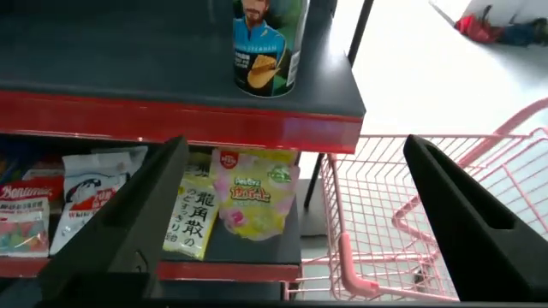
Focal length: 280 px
> Check if the green chip can at (267,43) is closer to camera than the spot at (530,248).
no
> Estimate the real-world distance between the spot at (140,182) and the spot at (267,228). Use mm. No need to be exact.
530mm
> Tell me how far into the scene the spot at (140,182) sits, measured from the camera. Use mm. No need to be exact.
92mm
